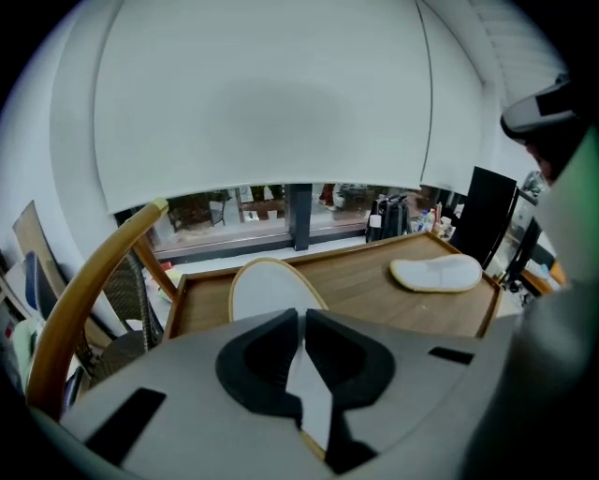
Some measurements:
Q: What's nearer the camera in this picture, the surface at (245, 251) or the table located at (374, 295)?
A: the table located at (374, 295)
Q: Relative to the camera, is the surface at (366, 245) nearer than the surface at (425, 287)? Return a boolean.
A: false
Q: Can you estimate how far the surface at (425, 287) is from the table located at (374, 295)?
A: about 110 millimeters
Q: Would you say the surface at (387, 277) sits under 600 millimeters away from the camera? Return a boolean.
A: true
Q: Between the surface at (334, 174) and the surface at (387, 277), how far is it?
A: about 483 millimeters
Q: The surface at (353, 220) vs the surface at (334, 174), which is nearer the lens?
A: the surface at (334, 174)
Q: What's the straight distance from the surface at (353, 220) over to the surface at (354, 220)?
A: about 7 millimeters
Q: please estimate depth for the surface at (354, 220)
A: about 1030 millimeters
